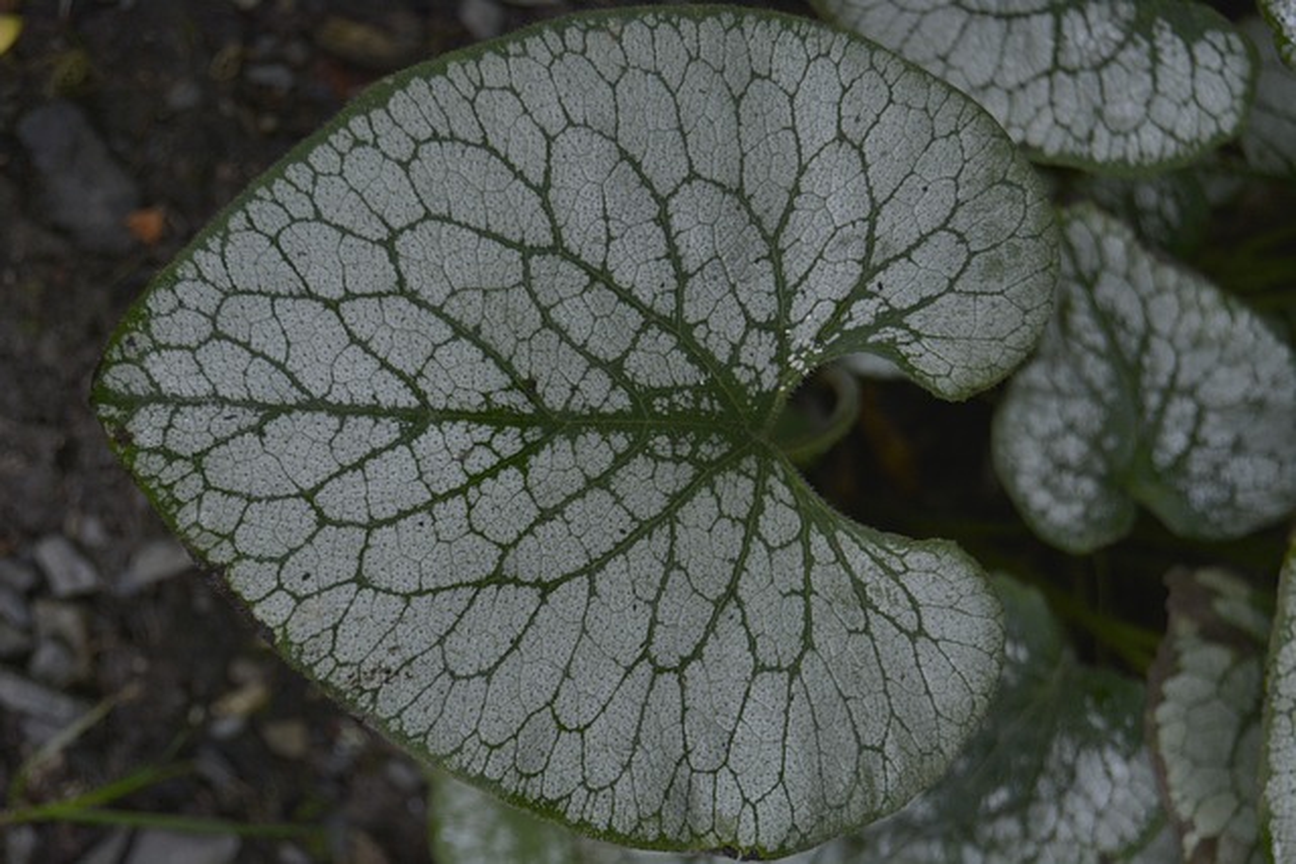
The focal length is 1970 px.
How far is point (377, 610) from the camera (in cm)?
21.7
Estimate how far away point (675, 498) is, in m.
0.226
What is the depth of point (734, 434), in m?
0.229
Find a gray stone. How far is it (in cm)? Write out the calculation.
Pixel: (79, 179)
Opposite edges: (41, 106), (120, 253)
Size in pixels = sqrt((120 - 41)^2 + (253 - 106)^2) = 167 px
Actual size ≈ 2.5 cm
Distance from the camera = focal length * actual size / size in pixels = 1970 * 2.5 / 167 = 29.5 cm
